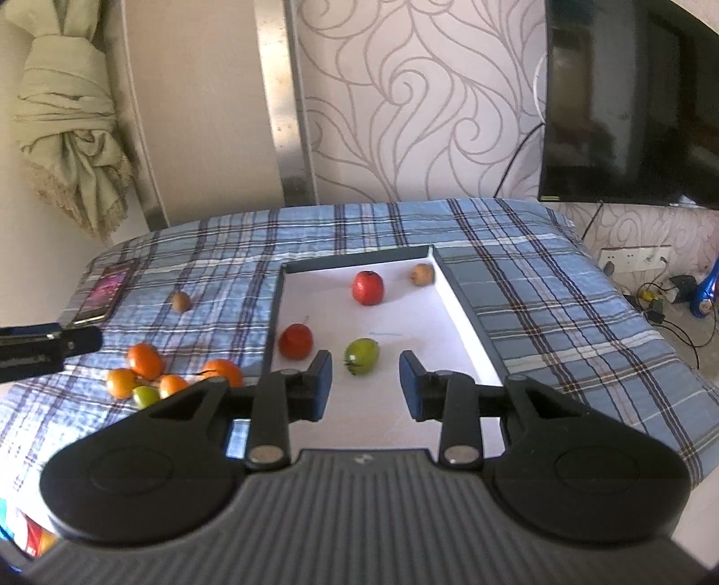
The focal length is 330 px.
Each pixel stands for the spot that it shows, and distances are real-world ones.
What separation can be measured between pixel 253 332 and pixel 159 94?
0.516 metres

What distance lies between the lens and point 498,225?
0.474 metres

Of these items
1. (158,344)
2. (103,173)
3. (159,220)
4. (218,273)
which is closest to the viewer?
(158,344)

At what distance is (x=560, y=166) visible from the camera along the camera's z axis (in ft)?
1.785

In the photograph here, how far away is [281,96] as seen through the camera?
50.3 cm

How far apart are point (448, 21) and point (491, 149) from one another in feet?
0.907

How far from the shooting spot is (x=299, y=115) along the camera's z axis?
0.538 metres

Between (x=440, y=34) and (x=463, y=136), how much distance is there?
0.692 feet

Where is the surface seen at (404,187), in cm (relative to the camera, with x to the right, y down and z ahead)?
(8.2, -18.1, 66.5)

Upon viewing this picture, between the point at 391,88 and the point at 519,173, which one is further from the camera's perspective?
the point at 519,173

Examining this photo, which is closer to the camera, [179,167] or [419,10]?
[419,10]

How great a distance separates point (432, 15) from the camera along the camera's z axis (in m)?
0.463

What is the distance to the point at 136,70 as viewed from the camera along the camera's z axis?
444 millimetres

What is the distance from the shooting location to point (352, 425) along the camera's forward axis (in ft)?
0.760

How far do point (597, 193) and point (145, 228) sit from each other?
1.005 metres

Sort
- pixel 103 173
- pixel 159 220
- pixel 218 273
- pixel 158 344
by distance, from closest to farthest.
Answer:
pixel 158 344 → pixel 218 273 → pixel 103 173 → pixel 159 220

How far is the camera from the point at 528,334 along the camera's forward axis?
29.6 centimetres

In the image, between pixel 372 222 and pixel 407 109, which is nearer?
pixel 372 222

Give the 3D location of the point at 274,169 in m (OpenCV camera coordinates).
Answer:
(-0.168, -0.200, 0.586)

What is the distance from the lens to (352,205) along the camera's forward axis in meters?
0.530

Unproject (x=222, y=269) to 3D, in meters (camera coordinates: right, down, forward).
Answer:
(-0.201, -0.010, 0.442)

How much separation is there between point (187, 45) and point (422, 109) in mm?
466

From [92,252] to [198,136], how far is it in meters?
0.390
